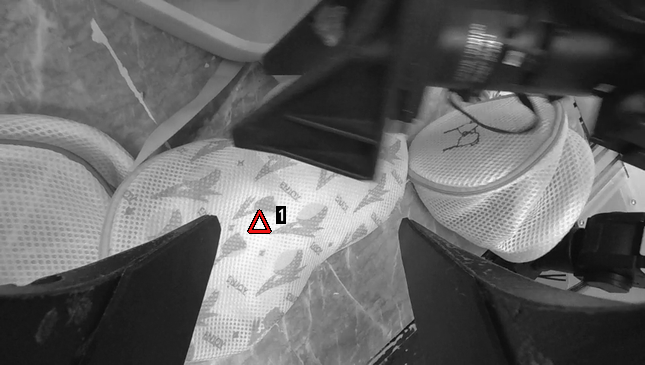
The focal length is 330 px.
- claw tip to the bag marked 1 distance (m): 0.15
